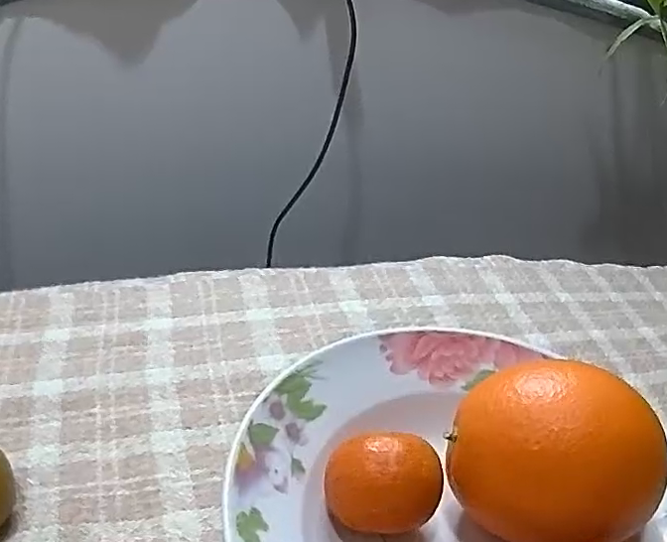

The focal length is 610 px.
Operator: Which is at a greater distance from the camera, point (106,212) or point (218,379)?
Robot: point (106,212)
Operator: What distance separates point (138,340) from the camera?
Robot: 10.5 inches
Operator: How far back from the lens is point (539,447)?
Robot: 6.4 inches
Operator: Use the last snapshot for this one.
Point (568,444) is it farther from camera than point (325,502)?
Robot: no
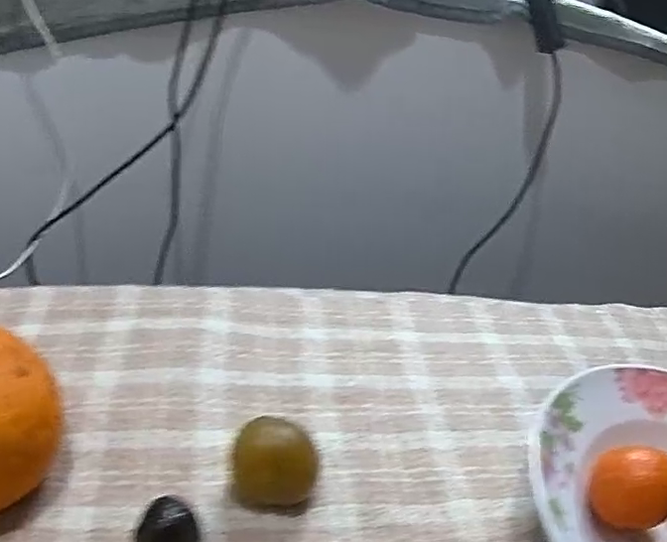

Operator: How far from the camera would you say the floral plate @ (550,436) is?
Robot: 8.6 inches
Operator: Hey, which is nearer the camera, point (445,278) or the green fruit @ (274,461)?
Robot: the green fruit @ (274,461)
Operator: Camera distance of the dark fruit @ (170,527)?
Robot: 6.8 inches
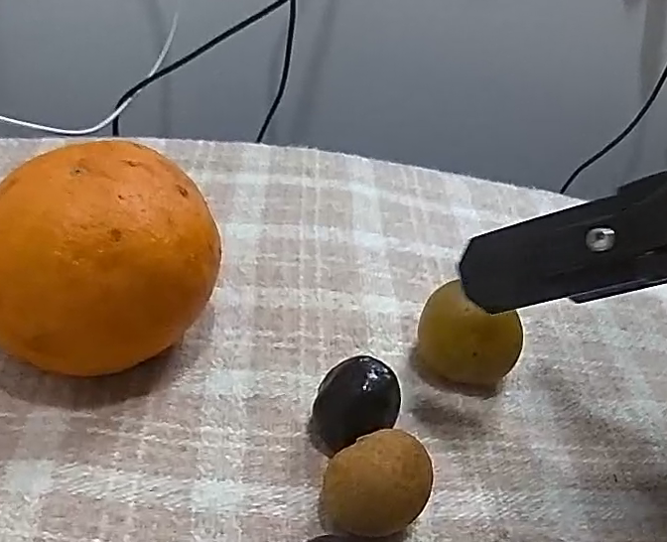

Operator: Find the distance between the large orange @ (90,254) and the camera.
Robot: 5.4 inches
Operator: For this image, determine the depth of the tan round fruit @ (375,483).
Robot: 5.1 inches
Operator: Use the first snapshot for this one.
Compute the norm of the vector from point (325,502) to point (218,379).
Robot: 3.4 inches
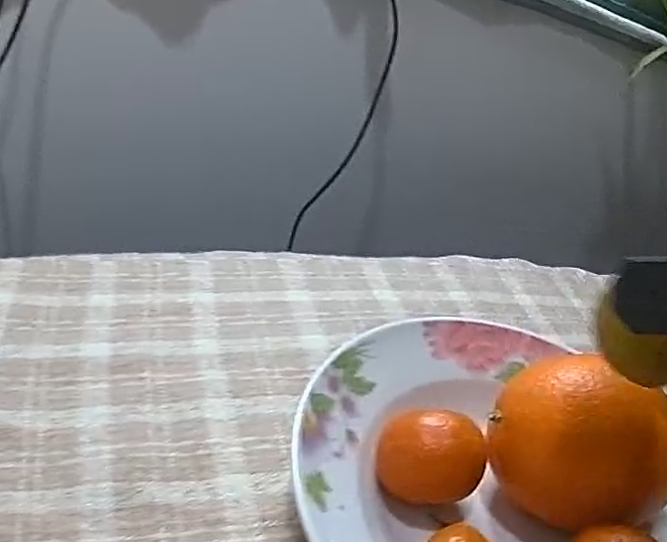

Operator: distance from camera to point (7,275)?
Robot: 10.7 inches
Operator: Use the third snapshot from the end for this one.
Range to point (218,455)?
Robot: 8.9 inches
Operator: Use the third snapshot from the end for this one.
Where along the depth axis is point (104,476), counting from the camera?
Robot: 8.2 inches
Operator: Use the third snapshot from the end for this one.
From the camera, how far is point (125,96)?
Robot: 16.8 inches
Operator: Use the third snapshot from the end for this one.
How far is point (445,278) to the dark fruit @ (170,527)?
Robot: 16.0 inches
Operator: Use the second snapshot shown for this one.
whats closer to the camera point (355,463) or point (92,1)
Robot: point (355,463)
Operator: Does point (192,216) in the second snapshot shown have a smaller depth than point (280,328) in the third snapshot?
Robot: no
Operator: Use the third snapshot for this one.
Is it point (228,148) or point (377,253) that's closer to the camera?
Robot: point (377,253)
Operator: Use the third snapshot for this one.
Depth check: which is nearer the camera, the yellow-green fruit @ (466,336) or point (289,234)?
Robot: the yellow-green fruit @ (466,336)
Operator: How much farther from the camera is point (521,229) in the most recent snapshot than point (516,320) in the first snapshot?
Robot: 10.1 inches
